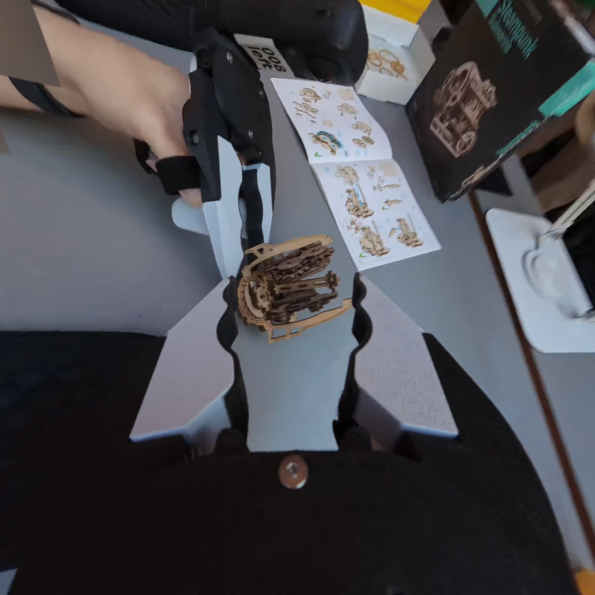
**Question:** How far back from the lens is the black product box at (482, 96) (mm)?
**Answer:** 302

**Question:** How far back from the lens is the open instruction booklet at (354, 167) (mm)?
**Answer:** 334

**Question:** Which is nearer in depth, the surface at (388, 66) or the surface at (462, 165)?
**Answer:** surface at (462, 165)

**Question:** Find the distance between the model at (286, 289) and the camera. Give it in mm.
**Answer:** 192

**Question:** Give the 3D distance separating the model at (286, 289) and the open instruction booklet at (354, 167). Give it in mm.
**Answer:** 236

